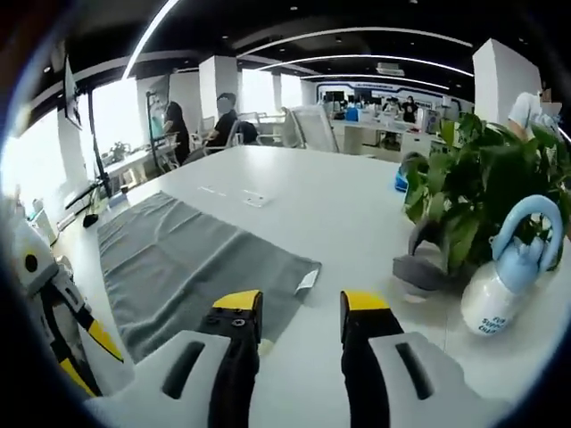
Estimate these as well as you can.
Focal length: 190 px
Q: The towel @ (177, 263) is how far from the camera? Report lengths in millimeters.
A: around 302 millimeters
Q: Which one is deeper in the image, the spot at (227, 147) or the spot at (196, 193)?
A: the spot at (227, 147)
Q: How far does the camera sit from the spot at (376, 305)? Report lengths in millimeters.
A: around 83 millimeters
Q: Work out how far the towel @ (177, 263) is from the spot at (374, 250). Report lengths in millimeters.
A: around 377 millimeters
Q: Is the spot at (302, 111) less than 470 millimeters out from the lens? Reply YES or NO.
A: NO
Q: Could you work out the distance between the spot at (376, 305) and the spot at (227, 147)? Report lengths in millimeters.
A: around 2363 millimeters
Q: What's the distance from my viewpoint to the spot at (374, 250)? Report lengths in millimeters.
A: around 329 millimeters
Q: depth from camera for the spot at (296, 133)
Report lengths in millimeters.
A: around 2340 millimeters
